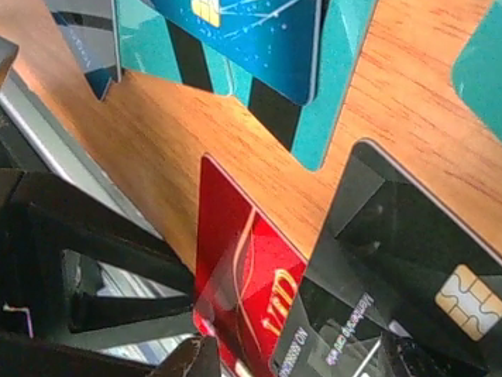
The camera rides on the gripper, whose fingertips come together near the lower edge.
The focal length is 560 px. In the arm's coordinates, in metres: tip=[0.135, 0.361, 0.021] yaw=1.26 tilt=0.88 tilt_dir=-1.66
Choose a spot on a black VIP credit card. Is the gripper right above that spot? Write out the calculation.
Black VIP credit card: at (395, 266)
Spot straight below the gripper: (355, 326)
Error right in the picture ~ 0.007 m
Error up in the picture ~ 0.021 m
Picture right, in the arm's axes = (cos(yaw), sin(yaw)) = (cos(1.26), sin(1.26)) = (0.306, 0.952)
Picture up, in the arm's axes = (-sin(yaw), cos(yaw)) = (-0.952, 0.306)
Move = error right * picture right + error up * picture up = 0.007 * (0.306, 0.952) + 0.021 * (-0.952, 0.306) = (-0.018, 0.013) m
Target = tip + move = (0.135, 0.361) + (-0.018, 0.013) = (0.117, 0.374) m
Length of the move = sqrt((-0.018)**2 + 0.013**2) = 0.022 m
Lined up (within 0.02 m)? 0.022 >= 0.02, so no
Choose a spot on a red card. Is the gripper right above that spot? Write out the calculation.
Red card: at (248, 266)
Spot straight below the gripper: (355, 326)
Error right in the picture ~ -0.034 m
Error up in the picture ~ -0.011 m, after correcting for the viewing angle (in raw pixels, the point is above the landing spot)
Picture right, in the arm's axes = (cos(yaw), sin(yaw)) = (cos(1.26), sin(1.26)) = (0.306, 0.952)
Picture up, in the arm's axes = (-sin(yaw), cos(yaw)) = (-0.952, 0.306)
Move = error right * picture right + error up * picture up = -0.034 * (0.306, 0.952) + (-0.011) * (-0.952, 0.306) = (0.000, -0.036) m
Target = tip + move = (0.135, 0.361) + (0.000, -0.036) = (0.135, 0.325) m
Length of the move = sqrt(0.000**2 + (-0.036)**2) = 0.036 m
Lined up (within 0.02 m)? 0.036 >= 0.02, so no
